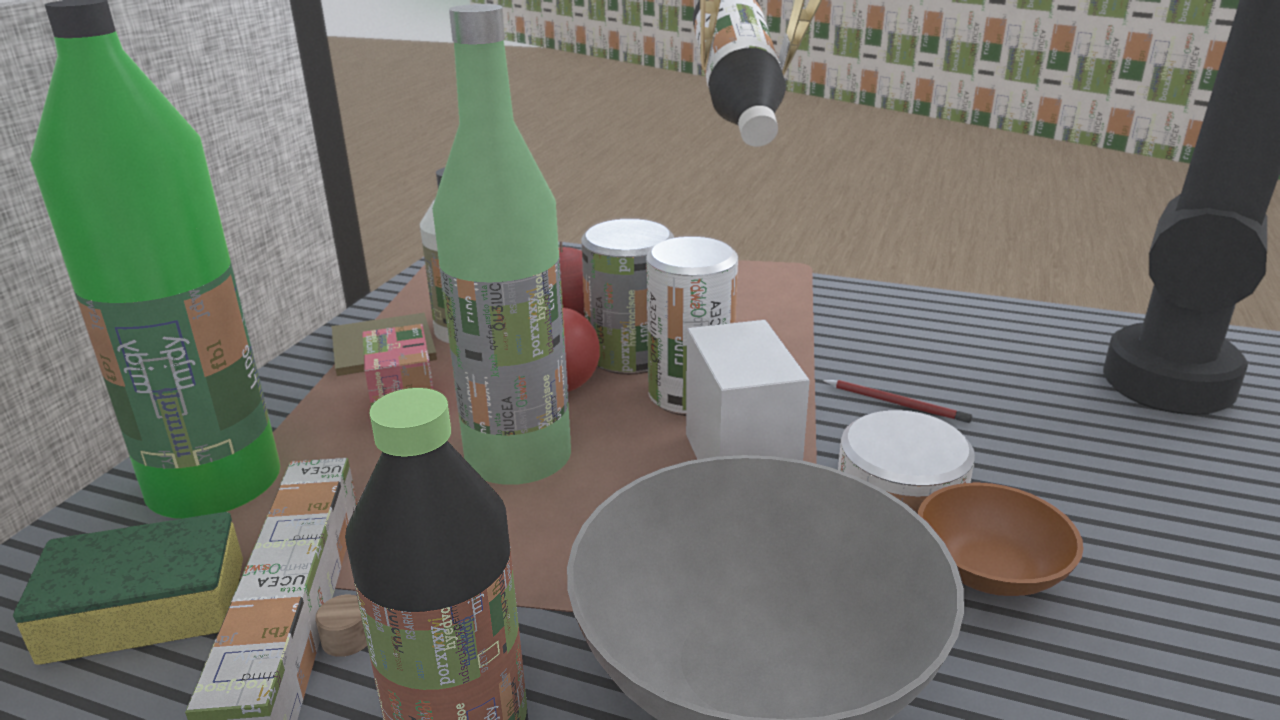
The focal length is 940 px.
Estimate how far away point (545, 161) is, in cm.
336.0
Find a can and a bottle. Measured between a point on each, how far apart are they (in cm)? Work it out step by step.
Can: pixel (906, 454), depth ≈ 60.0 cm
Bottle: pixel (434, 573), depth ≈ 36.7 cm
Gap across the image ≈ 25.3 cm
Depth gap = 60.0 - 36.7 = 23.3 cm
Straight-line distance = sqrt(gap across the image^2 + depth gap^2) = sqrt(25.3^2 + 23.3^2) = 34.4 cm
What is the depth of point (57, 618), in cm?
48.9
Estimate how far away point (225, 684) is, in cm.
43.3
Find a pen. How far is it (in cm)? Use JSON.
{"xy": [901, 400], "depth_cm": 71.5}
